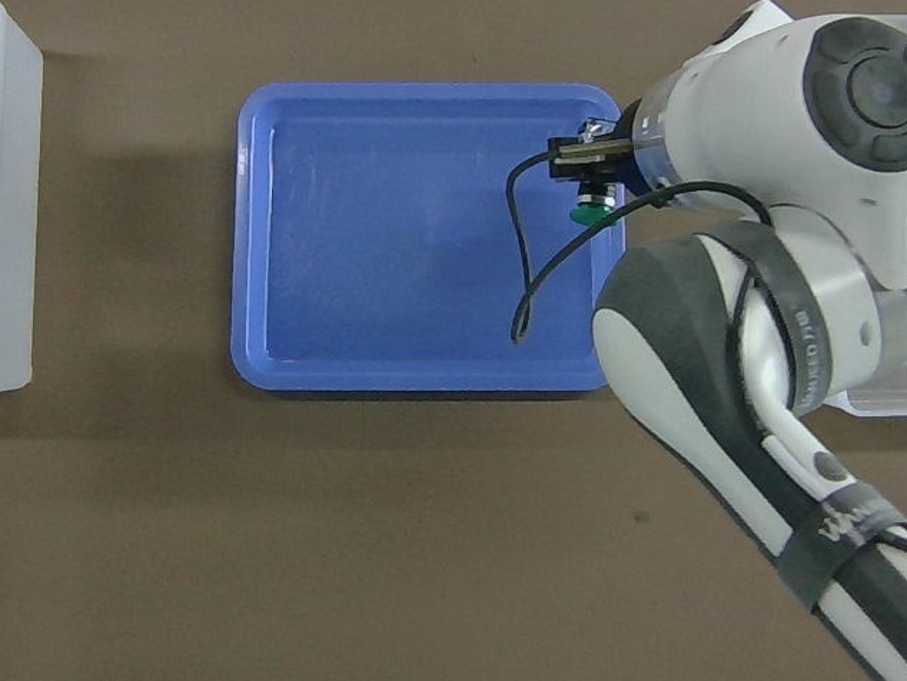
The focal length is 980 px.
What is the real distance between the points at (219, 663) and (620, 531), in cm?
35.7
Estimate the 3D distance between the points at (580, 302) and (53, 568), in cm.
50.4
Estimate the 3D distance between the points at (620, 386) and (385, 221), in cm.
45.1
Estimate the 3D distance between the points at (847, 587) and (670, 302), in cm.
13.4
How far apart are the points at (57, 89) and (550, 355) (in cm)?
50.6
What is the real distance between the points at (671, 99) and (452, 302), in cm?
38.1
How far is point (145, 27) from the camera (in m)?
0.898
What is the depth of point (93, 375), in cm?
85.7
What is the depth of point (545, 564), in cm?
84.6
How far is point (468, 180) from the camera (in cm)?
88.8
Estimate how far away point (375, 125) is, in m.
0.890
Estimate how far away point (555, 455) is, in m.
0.854
